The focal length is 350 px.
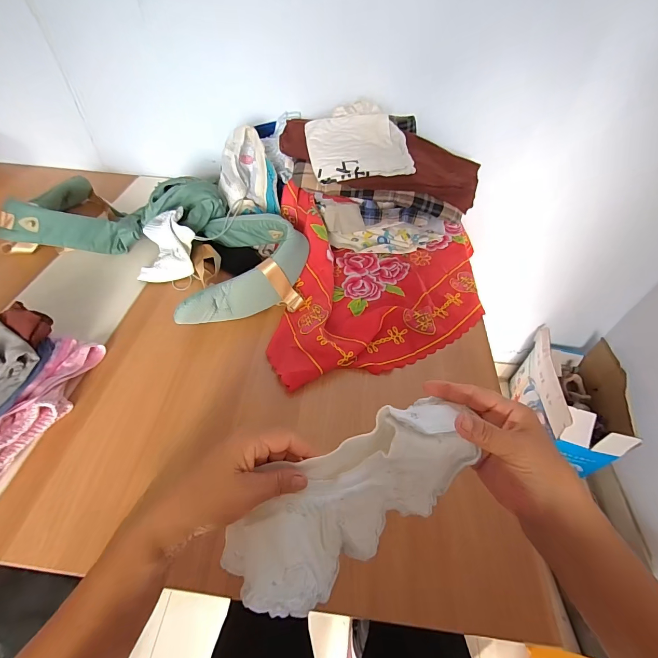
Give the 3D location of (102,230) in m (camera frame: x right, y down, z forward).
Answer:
(-0.419, -0.183, 0.639)

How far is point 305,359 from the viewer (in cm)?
50.1

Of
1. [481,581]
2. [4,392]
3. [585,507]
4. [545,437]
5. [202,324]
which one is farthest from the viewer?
[202,324]

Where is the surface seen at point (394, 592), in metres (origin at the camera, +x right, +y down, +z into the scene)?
(0.066, 0.266, 0.349)

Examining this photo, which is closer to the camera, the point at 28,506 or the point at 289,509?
the point at 289,509

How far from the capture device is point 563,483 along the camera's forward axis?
0.863ft

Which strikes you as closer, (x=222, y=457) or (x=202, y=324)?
(x=222, y=457)

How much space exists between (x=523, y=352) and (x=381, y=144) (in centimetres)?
98.4

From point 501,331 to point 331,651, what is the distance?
3.671ft

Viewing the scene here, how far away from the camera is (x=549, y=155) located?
91.8cm

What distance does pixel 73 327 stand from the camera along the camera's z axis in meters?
0.55

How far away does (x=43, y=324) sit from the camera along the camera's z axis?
0.46 meters

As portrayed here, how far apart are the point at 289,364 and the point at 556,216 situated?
0.97m

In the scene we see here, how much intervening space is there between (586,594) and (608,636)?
3.3 centimetres

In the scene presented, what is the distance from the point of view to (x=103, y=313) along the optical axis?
584mm

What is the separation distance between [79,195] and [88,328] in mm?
409

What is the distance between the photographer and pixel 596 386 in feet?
3.76

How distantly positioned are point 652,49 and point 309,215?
2.464 feet

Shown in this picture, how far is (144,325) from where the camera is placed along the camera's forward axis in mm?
559

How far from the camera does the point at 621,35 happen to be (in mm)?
665

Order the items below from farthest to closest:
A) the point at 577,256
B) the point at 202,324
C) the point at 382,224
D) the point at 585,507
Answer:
the point at 577,256 > the point at 382,224 > the point at 202,324 > the point at 585,507

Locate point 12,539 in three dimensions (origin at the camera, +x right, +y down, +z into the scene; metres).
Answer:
(-0.333, 0.222, 0.363)

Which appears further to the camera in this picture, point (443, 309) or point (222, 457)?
point (443, 309)
